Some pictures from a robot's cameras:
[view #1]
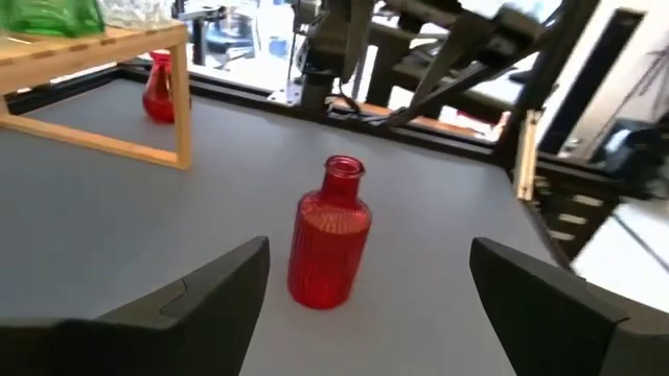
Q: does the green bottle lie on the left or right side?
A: Left
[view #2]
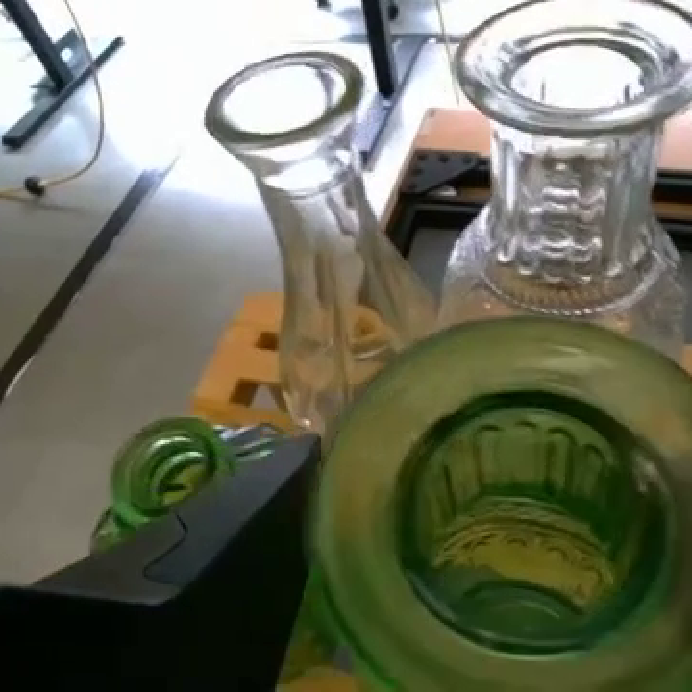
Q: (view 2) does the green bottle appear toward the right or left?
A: Right
